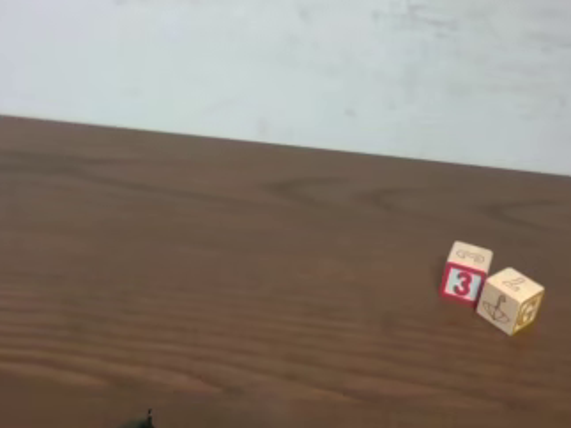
**Is the point at [299, 230] further back in the scene than the point at [257, 6]?
A: Yes B: No**
B

**Need the closer of the point at [228, 322] and the point at [478, 160] to the camera.
A: the point at [228, 322] B: the point at [478, 160]**
A

**Next, the distance between the point at [83, 391] and the point at [227, 152].
A: 32 centimeters B: 47 centimeters**
A

**Depth estimate for the point at [83, 391], please.
A: 16 centimeters B: 32 centimeters C: 62 centimeters D: 8 centimeters**
B

**Distance of the point at [228, 322] relative to the point at [299, 230]?
A: 45 centimeters B: 24 centimeters C: 12 centimeters**
C

**I need the actual distance from the point at [458, 29] to the point at [478, 160], not the on-screen one.
A: 25 centimeters B: 84 centimeters C: 14 centimeters D: 46 centimeters**
C

**depth of the point at [458, 29]
A: 32 centimeters B: 54 centimeters C: 89 centimeters D: 146 centimeters**
B

